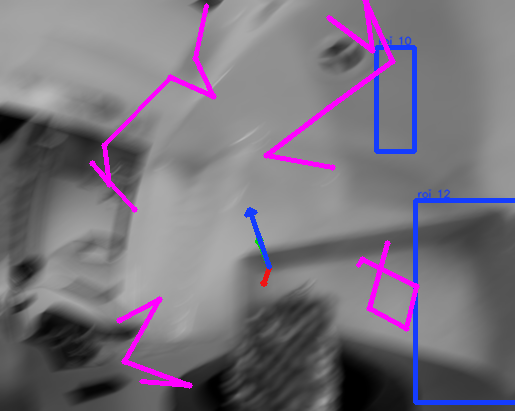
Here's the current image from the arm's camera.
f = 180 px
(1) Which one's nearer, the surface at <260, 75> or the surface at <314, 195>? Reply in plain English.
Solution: When the surface at <260, 75> and the surface at <314, 195> are compared by distance to the camera, the closer is the surface at <260, 75>.
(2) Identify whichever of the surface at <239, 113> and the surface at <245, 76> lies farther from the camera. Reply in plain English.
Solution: Between the surface at <239, 113> and the surface at <245, 76>, the one lying at greater depth is the surface at <239, 113>.
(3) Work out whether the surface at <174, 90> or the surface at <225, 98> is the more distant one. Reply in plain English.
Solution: Looking at the surface at <174, 90> and the surface at <225, 98>, the one further back is the surface at <174, 90>.
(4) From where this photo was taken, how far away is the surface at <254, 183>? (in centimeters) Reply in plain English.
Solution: The surface at <254, 183> lies at roughly 16.8 cm from the camera.
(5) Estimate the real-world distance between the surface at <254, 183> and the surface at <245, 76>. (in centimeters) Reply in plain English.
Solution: Going straight from the surface at <254, 183> to the surface at <245, 76> covers 8.4 cm.
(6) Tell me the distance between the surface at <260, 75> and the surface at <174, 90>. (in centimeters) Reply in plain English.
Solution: Taking depth into account, the surface at <260, 75> and the surface at <174, 90> are 16.7 cm apart.
